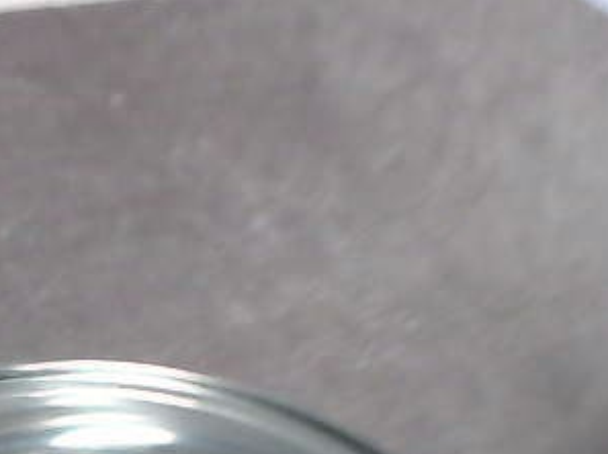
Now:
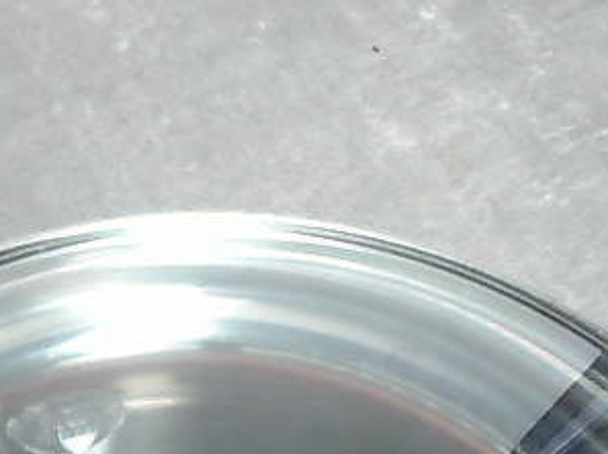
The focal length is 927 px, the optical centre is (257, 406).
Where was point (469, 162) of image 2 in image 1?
[299, 335]
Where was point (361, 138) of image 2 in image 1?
[210, 313]
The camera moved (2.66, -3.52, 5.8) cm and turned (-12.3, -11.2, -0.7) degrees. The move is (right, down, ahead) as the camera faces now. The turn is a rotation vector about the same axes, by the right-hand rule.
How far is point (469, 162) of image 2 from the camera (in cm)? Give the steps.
In image 1: (299, 335)
Lens distortion: small
Without the rotation = (299, 335) rotated by (12.3, 11.2, 0.7) degrees = (493, 124)
Parallax in y = 124 − 162 = -38 px
Pixels from centre = 124 − 406 = -282 px
Depth = (focal length × move down − pixels from centre × move ahead) ÷ parallax = (927 × (-3.52) − (-282) × 5.8) ÷ (-38) = (-3263.04 − (-1635.6)) ÷ (-38) = -1627.44 ÷ (-38) = 42.8 cm
